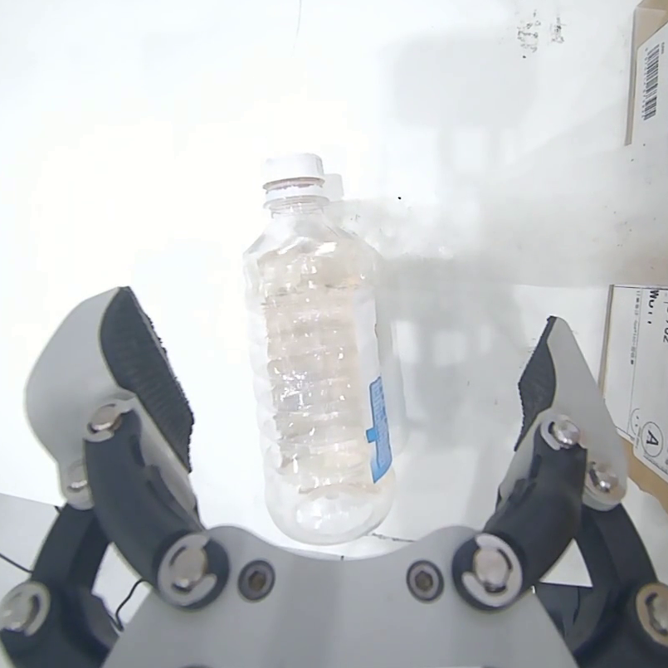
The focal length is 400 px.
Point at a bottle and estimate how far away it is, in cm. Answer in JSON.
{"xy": [319, 357], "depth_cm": 17.4}
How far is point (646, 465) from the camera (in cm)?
17.2
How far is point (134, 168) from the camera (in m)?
0.231
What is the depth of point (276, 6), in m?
0.211
